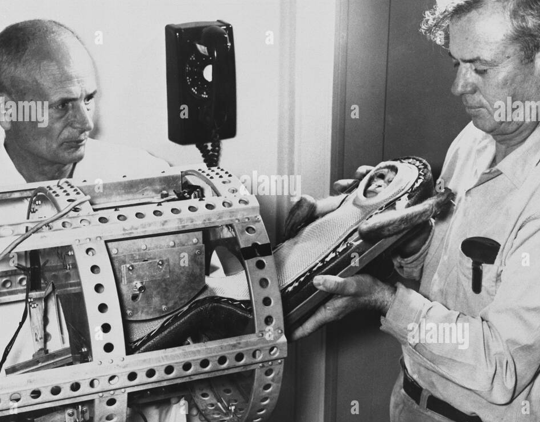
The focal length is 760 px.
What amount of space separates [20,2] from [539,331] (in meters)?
1.02

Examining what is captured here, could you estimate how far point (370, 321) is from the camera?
1.73m

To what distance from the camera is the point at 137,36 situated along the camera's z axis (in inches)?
54.3

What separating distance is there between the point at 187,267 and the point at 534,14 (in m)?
0.73

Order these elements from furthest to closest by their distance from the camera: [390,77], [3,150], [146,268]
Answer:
1. [390,77]
2. [3,150]
3. [146,268]

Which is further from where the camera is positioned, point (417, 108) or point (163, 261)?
point (417, 108)

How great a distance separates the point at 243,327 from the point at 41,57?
57cm

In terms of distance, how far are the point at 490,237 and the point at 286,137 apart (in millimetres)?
469

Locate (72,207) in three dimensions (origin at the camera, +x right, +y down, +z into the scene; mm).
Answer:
(-284, -4, 1100)

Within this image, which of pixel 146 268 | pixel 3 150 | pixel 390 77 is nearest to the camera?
pixel 146 268

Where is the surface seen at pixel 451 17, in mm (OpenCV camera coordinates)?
(331, -353, 1394)

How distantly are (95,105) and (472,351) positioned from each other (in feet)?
2.58

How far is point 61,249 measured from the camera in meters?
1.16

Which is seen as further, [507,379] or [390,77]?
[390,77]

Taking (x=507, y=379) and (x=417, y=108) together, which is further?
(x=417, y=108)

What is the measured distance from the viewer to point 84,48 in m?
1.33

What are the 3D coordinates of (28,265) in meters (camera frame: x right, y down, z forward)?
(-0.40, 0.09, 1.27)

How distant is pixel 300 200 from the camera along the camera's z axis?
58.4 inches

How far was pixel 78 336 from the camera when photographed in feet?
3.82

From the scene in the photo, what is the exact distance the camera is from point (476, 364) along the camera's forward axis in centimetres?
130

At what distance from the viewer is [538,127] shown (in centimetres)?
136

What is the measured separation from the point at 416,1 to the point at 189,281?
766 mm

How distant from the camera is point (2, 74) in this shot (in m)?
1.28
